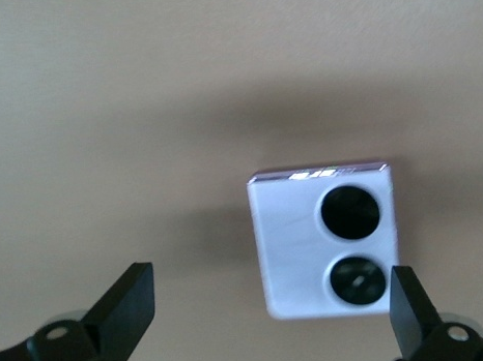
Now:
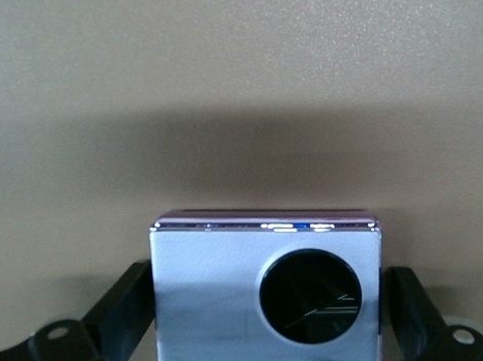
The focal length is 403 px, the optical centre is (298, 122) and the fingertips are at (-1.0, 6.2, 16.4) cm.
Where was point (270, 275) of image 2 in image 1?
[323, 203]
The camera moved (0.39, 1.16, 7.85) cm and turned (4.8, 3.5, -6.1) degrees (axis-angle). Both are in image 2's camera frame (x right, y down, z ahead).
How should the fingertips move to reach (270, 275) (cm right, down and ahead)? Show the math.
Match in image 1: (323, 203)
Lens distortion: small
Without the rotation = (323, 203) rotated by (-4.8, -3.5, 6.1) degrees = (288, 240)
Parallax in y = 240 - 275 = -35 px
Pixels from centre = 240 - 122 = 118 px
Depth = (focal length · move down - pixels from centre · move ahead) / parallax = (403 · 1.16 - 118 · 7.85) / (-35) = (467.48 - 926.3) / (-35) = -458.82 / (-35) = 13.1 cm
Right of the camera = (x - centre x) · depth / focal length = (270 - 298) · 13.1 / 403 = -0.9 cm
Down from the camera = (y - centre y) · depth / focal length = (275 - 122) · 13.1 / 403 = 5.0 cm
Offset = (right, down, depth) - fingertips = (-0.9, 5.0, 13.1) - (-1.0, 6.2, 16.4) = (0.1, -1.2, -3.3) cm
If I closed now, would that point be between the fingertips? maybe
